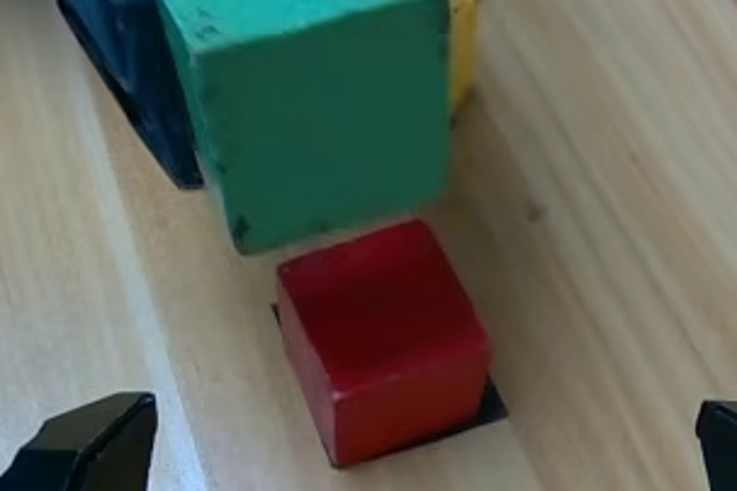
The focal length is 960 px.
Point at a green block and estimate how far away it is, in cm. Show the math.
Pixel: (307, 20)
Edge pixels: (189, 98), (447, 29)
Span in the image = √((447 - 189)² + (98 - 29)²) = 267 px
Real span ≈ 4.2 cm
Distance from the camera = focal length · real span / span in the image = 960 · 4.2 / 267 = 15.1 cm
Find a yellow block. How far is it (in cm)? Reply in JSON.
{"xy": [470, 54], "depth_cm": 28.9}
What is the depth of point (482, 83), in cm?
30.8
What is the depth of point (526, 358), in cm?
26.0
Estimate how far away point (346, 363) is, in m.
0.215
